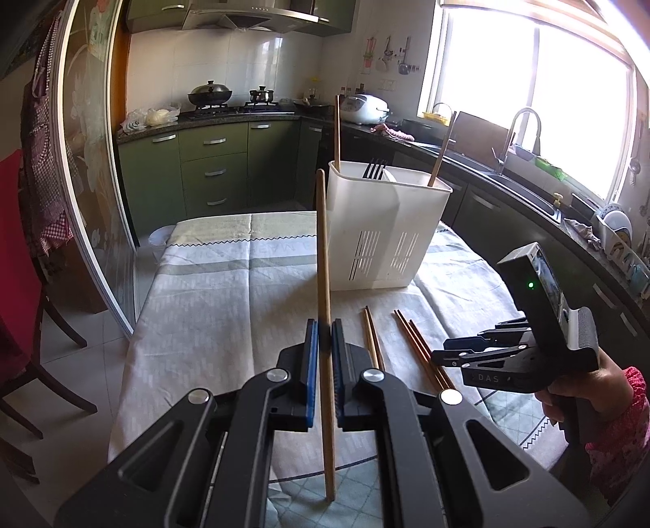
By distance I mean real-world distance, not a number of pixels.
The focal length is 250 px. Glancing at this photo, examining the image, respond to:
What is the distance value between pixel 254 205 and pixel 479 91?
181.8 cm

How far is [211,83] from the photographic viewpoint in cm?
125.7

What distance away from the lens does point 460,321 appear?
307mm

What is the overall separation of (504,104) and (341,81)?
1.340 m

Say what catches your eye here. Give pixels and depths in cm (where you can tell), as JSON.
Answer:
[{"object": "red chair", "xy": [16, 252]}, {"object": "black fork", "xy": [376, 169], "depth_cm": 28.4}, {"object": "long wooden chopstick", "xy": [323, 252], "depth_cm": 14.7}, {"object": "white slotted utensil holder", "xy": [386, 228], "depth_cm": 27.4}, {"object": "sink counter", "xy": [508, 175], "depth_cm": 103.5}, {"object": "pale patterned cloth", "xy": [228, 284], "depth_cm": 31.4}]

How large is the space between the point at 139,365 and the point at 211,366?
86 millimetres

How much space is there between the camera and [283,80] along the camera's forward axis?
1.756 m

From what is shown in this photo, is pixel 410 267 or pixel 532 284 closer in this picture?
pixel 532 284

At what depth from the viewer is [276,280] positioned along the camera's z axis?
33.3 centimetres

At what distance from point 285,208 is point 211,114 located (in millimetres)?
951

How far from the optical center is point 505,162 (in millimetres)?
951

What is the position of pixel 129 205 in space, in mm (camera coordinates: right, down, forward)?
(-1239, -391, 1218)

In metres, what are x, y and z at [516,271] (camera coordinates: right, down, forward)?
(0.136, 0.004, 0.137)

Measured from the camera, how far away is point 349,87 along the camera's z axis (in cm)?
168.0

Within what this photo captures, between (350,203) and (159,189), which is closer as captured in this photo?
(350,203)

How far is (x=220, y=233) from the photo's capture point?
0.405 m

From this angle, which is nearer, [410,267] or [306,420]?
[306,420]

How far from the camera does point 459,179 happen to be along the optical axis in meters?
0.843
